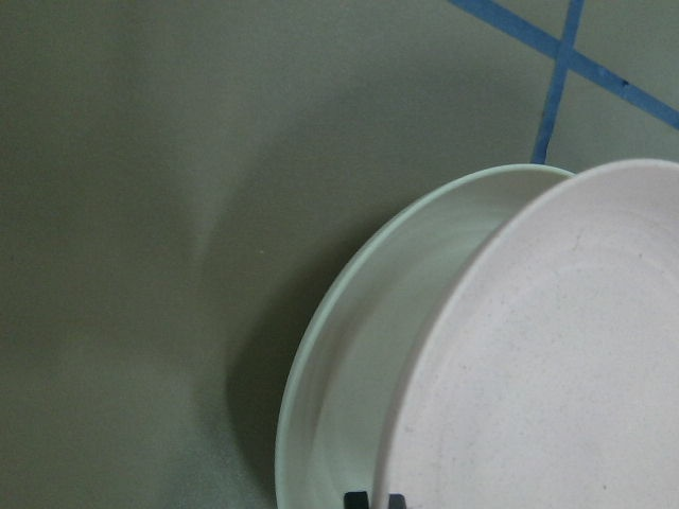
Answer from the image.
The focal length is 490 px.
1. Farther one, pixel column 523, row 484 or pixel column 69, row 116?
Pixel column 523, row 484.
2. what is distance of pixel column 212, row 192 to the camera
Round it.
17 centimetres.
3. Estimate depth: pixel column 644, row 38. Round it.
27 centimetres.
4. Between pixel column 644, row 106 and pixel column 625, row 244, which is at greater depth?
Pixel column 644, row 106.
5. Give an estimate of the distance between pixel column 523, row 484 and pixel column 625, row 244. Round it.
10 centimetres.
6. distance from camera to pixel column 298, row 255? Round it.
19 centimetres.
